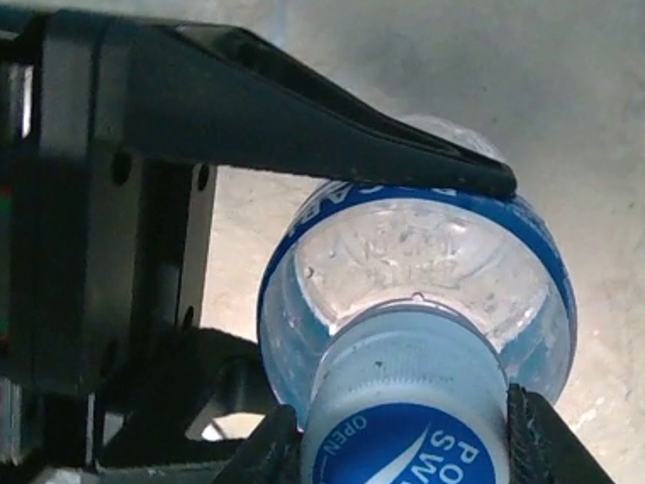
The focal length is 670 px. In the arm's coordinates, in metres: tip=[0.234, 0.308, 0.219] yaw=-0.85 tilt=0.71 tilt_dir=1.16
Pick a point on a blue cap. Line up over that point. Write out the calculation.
Blue cap: at (408, 457)
Spot straight below the gripper: (578, 346)
Gap right in the image ≈ 0.008 m (as if seen from straight overhead; perspective puts the point's pixel left of the landing spot)
Gap up in the image ≈ 0.001 m
Image right, in the arm's axes = (cos(yaw), sin(yaw)) = (cos(-0.85), sin(-0.85)) = (0.660, -0.751)
Image up, in the arm's axes = (-sin(yaw), cos(yaw)) = (0.751, 0.660)
Move = gap right × image right + gap up × image up = 0.008 × (0.660, -0.751) + 0.001 × (0.751, 0.660) = (0.006, -0.005) m
Goal = tip + move = (0.234, 0.308) + (0.006, -0.005) = (0.240, 0.303) m
Length of the move = √(0.006² + (-0.005)²) = 0.008 m
Lined up before moving (within 0.02 m)? 0.008 < 0.02, so yes
